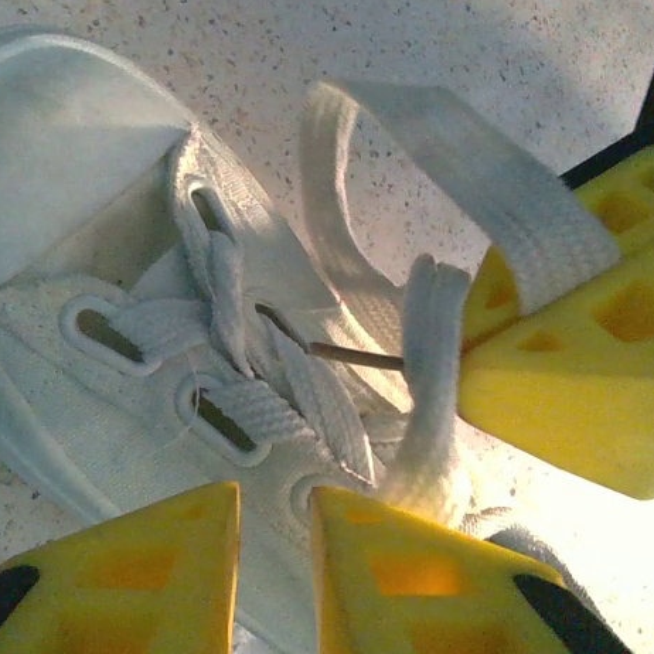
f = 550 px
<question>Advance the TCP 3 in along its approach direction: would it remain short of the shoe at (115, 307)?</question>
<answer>No.</answer>
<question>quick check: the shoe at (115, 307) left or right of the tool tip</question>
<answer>left</answer>
